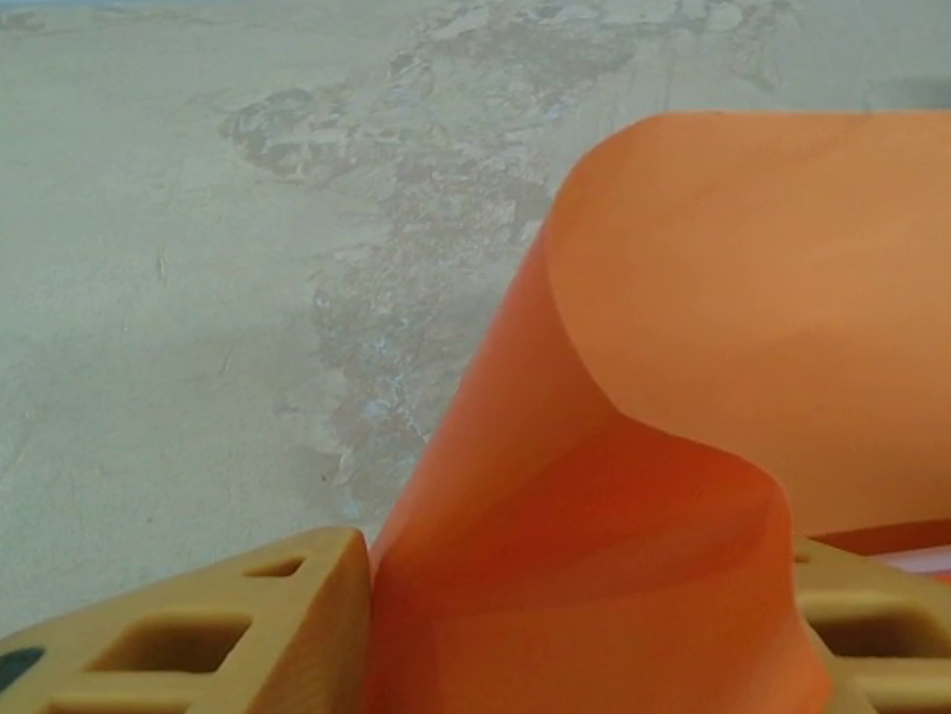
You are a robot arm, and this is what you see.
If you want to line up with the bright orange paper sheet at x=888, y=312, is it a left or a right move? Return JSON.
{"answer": "right"}
